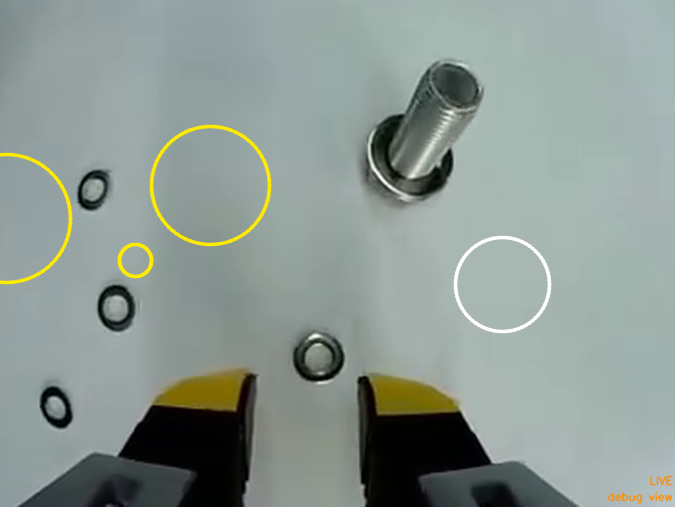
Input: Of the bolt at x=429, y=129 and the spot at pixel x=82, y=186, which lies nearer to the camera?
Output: bolt at x=429, y=129
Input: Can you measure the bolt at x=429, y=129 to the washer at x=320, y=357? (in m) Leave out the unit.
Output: 0.089
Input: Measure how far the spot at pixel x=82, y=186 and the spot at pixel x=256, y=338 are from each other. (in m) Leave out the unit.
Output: 0.104
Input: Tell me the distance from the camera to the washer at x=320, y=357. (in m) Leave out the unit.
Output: 0.142
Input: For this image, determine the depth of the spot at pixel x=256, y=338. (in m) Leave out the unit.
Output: 0.141
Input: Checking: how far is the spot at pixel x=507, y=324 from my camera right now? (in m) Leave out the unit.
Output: 0.151
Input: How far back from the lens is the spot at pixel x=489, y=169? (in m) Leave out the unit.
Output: 0.164
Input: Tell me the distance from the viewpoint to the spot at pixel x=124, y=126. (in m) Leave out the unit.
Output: 0.152
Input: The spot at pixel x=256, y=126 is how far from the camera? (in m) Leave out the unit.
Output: 0.158
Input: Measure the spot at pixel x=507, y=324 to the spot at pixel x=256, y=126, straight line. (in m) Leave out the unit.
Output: 0.137
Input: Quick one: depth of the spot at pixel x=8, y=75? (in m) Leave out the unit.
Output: 0.152
